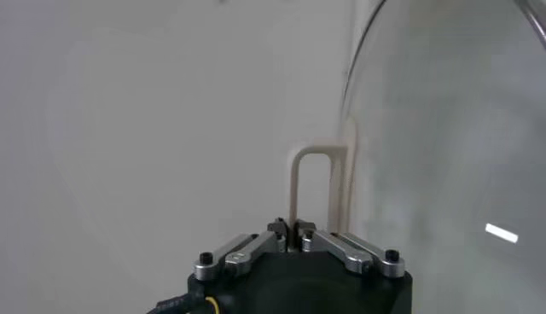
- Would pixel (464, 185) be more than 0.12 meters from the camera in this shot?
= yes
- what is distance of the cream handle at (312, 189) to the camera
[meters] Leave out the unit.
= 0.588
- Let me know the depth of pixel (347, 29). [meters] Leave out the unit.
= 0.522
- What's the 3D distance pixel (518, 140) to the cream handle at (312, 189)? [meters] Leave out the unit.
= 0.446
